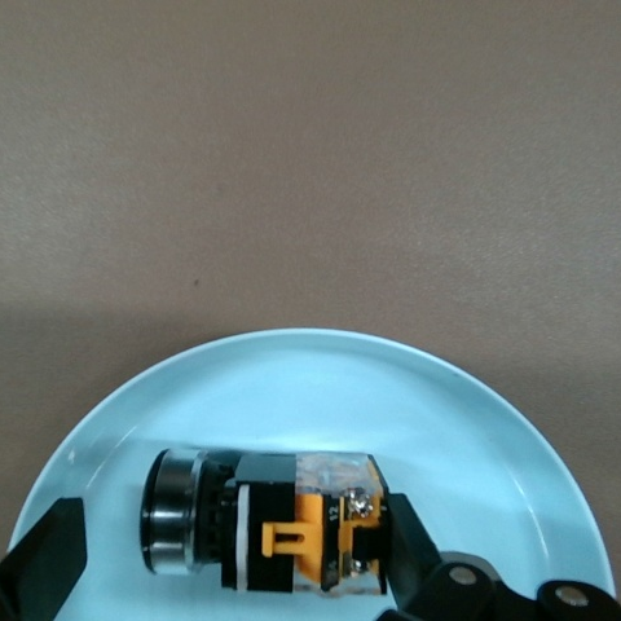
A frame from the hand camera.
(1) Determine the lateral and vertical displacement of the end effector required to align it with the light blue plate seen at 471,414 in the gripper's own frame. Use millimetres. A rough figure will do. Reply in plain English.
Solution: Lining the jaws up with the light blue plate seen at 471,414 requires a translation of 73mm to the right and 33mm up.
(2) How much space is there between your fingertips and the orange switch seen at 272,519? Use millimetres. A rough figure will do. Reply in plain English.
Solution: Distance from the fingertips to the orange switch seen at 272,519: 35mm.
